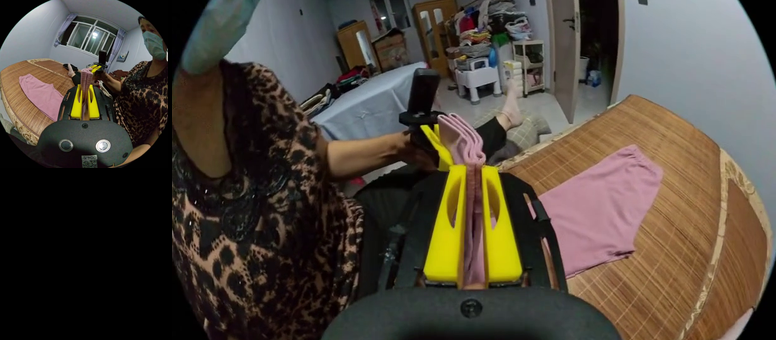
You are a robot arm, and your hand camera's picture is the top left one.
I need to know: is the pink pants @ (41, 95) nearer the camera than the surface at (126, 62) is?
yes

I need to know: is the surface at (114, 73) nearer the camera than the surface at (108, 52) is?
yes

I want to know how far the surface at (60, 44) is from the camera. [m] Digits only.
1.91

